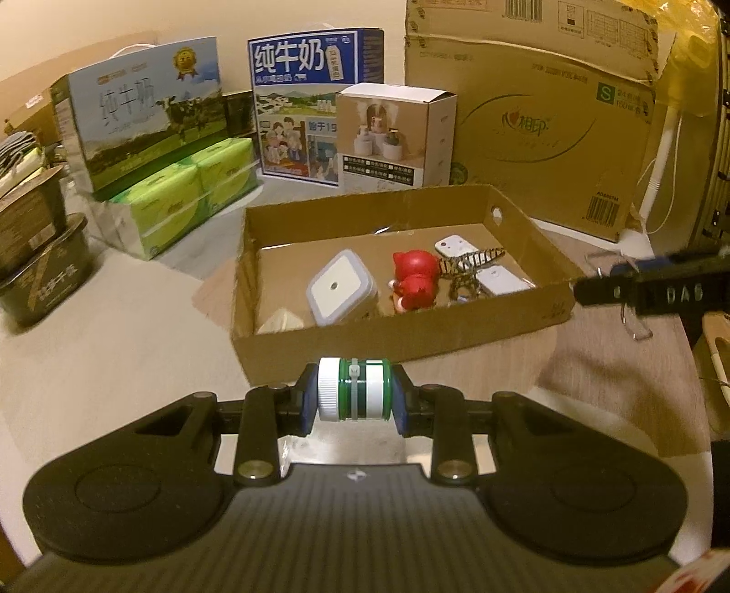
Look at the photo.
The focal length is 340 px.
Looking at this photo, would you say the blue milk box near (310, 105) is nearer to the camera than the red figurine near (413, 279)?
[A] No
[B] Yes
[A] No
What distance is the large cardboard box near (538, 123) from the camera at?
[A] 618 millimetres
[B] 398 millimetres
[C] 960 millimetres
[B] 398 millimetres
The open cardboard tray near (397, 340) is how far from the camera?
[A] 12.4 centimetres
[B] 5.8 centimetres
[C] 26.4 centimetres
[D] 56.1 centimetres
[C] 26.4 centimetres
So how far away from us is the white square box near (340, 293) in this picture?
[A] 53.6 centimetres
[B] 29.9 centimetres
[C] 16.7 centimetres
[B] 29.9 centimetres
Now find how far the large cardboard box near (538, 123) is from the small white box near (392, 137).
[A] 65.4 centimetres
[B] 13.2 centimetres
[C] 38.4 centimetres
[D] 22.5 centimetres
[D] 22.5 centimetres
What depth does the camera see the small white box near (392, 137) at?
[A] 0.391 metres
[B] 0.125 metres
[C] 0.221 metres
[A] 0.391 metres
